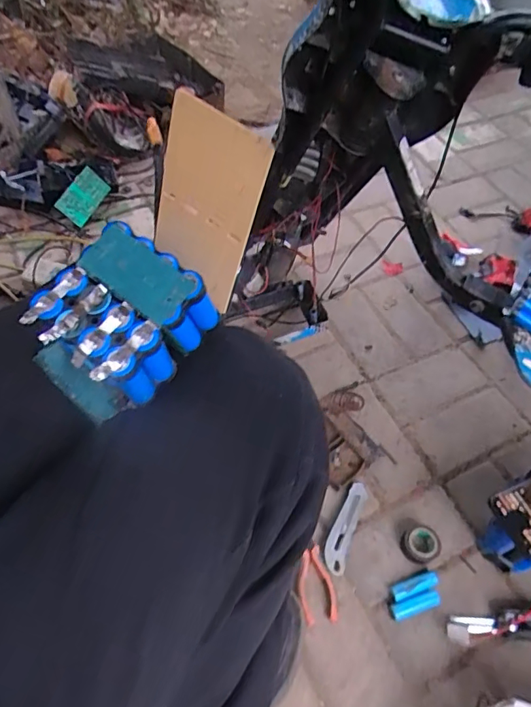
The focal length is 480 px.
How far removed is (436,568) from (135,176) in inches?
39.49

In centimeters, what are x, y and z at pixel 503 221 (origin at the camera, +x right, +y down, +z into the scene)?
(53.0, -29.4, 106.6)

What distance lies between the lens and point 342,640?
1.977 feet

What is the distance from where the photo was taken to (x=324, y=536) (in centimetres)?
68.0

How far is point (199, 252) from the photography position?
0.319 metres

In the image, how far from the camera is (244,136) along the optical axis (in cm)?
24.8

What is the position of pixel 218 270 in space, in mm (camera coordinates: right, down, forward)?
(-32, -56, 320)

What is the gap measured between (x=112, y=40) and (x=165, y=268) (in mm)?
1452

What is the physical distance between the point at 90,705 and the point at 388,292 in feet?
2.675

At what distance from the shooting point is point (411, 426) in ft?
2.553

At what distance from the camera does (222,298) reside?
1.093ft

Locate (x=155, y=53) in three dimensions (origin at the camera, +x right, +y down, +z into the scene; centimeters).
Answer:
(-29.6, -81.3, 129.3)

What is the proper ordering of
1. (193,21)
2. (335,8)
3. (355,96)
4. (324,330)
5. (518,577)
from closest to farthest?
(335,8), (355,96), (518,577), (324,330), (193,21)

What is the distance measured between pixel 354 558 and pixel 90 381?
1.615 ft

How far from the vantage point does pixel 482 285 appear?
730 mm

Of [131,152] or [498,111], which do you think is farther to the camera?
[498,111]

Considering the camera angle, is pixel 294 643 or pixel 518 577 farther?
pixel 518 577

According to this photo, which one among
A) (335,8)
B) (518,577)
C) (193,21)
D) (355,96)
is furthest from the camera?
(193,21)

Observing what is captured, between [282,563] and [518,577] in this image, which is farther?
[518,577]

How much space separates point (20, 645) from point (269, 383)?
0.209m

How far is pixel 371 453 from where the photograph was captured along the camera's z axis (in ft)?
2.400

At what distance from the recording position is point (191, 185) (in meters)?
0.294

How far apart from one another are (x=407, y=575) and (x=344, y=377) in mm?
323
